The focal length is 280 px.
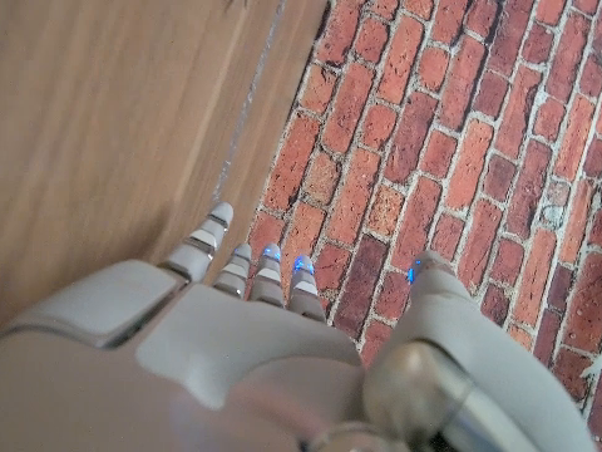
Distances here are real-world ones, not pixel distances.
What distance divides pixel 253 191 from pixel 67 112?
36.5cm

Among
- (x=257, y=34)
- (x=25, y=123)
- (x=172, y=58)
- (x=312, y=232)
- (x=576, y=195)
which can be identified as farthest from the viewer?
(x=576, y=195)

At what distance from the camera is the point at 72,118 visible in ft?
0.329

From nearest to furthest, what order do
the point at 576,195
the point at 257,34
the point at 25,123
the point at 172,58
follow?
the point at 25,123 < the point at 172,58 < the point at 257,34 < the point at 576,195

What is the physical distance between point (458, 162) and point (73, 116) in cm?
63.1

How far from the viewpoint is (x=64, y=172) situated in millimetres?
104

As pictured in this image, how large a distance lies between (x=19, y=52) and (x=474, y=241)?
0.658m

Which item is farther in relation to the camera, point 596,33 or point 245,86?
point 596,33

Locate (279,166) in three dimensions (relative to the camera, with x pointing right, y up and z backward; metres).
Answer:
(-0.044, 0.108, -0.551)

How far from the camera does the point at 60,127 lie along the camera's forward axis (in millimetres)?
97

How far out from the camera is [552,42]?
621 mm

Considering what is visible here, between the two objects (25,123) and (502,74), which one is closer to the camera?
(25,123)

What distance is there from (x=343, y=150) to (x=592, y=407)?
674 millimetres

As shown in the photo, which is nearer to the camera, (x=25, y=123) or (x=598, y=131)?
(x=25, y=123)

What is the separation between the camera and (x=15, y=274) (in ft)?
0.318

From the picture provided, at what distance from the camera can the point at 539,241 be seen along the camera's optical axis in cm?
58.6

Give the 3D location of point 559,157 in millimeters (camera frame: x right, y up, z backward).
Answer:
(546, 133, -605)

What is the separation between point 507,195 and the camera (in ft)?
1.920

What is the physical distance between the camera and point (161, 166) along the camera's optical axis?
167 mm

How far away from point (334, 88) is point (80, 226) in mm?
545

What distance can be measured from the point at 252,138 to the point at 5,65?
0.282m

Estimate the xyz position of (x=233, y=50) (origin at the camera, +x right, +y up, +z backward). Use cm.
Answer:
(-5.2, 12.5, -21.9)

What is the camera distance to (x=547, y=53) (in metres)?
0.618
